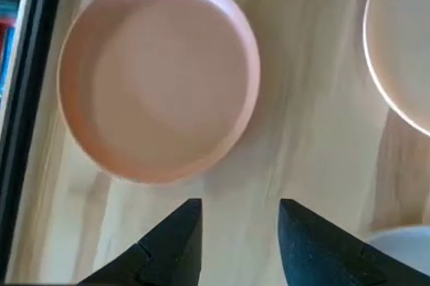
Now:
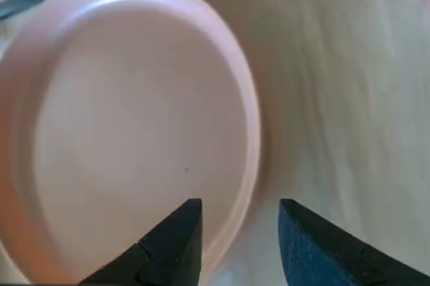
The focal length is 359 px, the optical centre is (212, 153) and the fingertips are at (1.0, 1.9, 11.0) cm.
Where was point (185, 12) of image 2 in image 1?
[230, 18]
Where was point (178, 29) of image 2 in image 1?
[222, 25]
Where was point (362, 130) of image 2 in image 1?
[302, 128]
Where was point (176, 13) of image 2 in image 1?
[224, 15]
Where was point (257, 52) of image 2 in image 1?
[267, 64]
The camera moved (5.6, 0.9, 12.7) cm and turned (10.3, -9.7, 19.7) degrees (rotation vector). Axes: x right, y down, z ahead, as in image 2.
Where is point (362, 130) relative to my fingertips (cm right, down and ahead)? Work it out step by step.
Match in image 1: (302, 128)
Lens distortion: small
Without the rotation = (302, 128) rotated by (-10.3, 9.7, -19.7) degrees = (365, 151)
Parallax in y = 151 - 130 = 21 px
Pixels from centre = 151 - 153 = -2 px
Depth = (focal length * move down - pixels from centre * move ahead) / parallax = (359 * 0.9 - (-2) * 12.7) / 21 = (323.1 - (-25.4)) / 21 = 348.5 / 21 = 16.6 cm
Right of the camera = (x - centre x) * depth / focal length = (362 - 212) * 16.6 / 359 = 6.9 cm
Down from the camera = (y - centre y) * depth / focal length = (130 - 153) * 16.6 / 359 = -1.1 cm
From the fingertips = (right, down, depth) - fingertips = (6.9, -1.1, 16.6) - (1.0, 1.9, 11.0) = (5.9, -3.0, 5.6) cm
Would the fingertips close on that exact spot? no
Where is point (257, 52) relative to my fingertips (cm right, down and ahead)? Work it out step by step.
Match in image 1: (267, 64)
Lens distortion: small
Without the rotation = (267, 64) rotated by (-10.3, 9.7, -19.7) degrees = (305, 104)
Parallax in y = 104 - 52 = 52 px
Pixels from centre = 104 - 153 = -49 px
Depth = (focal length * move down - pixels from centre * move ahead) / parallax = (359 * 0.9 - (-49) * 12.7) / 52 = (323.1 - (-622.3)) / 52 = 945.4 / 52 = 18.2 cm
Right of the camera = (x - centre x) * depth / focal length = (257 - 212) * 18.2 / 359 = 2.3 cm
Down from the camera = (y - centre y) * depth / focal length = (52 - 153) * 18.2 / 359 = -5.1 cm
From the fingertips = (right, down, depth) - fingertips = (2.3, -5.1, 18.2) - (1.0, 1.9, 11.0) = (1.3, -7.0, 7.2) cm
Would the fingertips close on that exact spot? no
